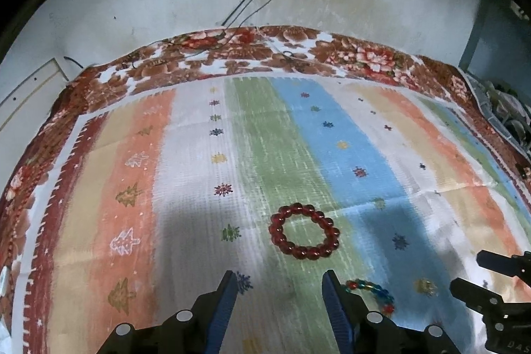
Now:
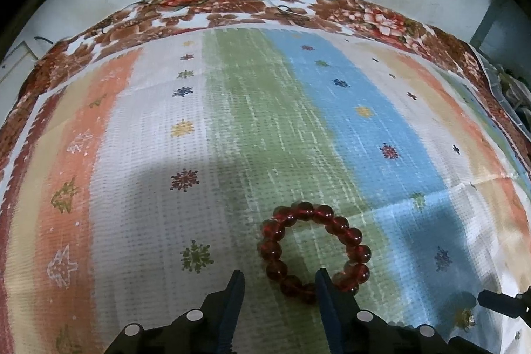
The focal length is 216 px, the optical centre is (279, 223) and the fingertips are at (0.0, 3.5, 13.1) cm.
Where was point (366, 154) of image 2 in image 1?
[341, 175]
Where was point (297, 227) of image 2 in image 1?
[292, 218]
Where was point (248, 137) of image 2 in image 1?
[262, 165]
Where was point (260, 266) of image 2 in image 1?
[270, 238]
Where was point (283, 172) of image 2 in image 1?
[284, 186]
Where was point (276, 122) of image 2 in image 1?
[280, 156]
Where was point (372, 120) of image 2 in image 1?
[348, 150]
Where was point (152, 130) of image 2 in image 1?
[198, 158]
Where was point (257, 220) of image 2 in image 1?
[268, 214]
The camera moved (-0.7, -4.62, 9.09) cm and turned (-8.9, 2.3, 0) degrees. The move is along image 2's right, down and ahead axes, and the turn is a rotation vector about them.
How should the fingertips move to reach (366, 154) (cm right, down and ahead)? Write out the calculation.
Match in image 1: (341, 175)
Lens distortion: too large to triangulate
Depth by eye ≈ 18.3 cm
Right of the camera ≈ 8.2 cm
Down from the camera ≈ -6.5 cm
Offset = (right, down, depth) - fingertips = (8.2, -6.5, 18.3) - (0.0, 3.5, 13.1) = (8.2, -10.0, 5.2) cm
Would closing now pinch that exact spot? no
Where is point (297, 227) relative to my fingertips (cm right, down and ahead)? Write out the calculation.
Match in image 1: (292, 218)
Lens distortion: small
With the camera's turn undone = (292, 218) rotated by (8.9, -2.3, 0) degrees = (283, 184)
Parallax in y = 184 - 227 = -43 px
Pixels from centre = 184 - 223 = -39 px
Depth = (focal length × move down - pixels from centre × move ahead) / parallax = (216 × (-4.62) - (-39) × 9.09) / (-43) = (-997.92 - (-354.51)) / (-43) = -643.41 / (-43) = 15.0 cm
Right of the camera = (x - centre x) × depth / focal length = (297 - 279) × 15.0 / 216 = 1.2 cm
Down from the camera = (y - centre y) × depth / focal length = (227 - 223) × 15.0 / 216 = 0.3 cm
Offset = (right, down, depth) - fingertips = (1.2, 0.3, 15.0) - (0.0, 3.5, 13.1) = (1.2, -3.2, 1.9) cm
Would closing now pinch that exact spot? no
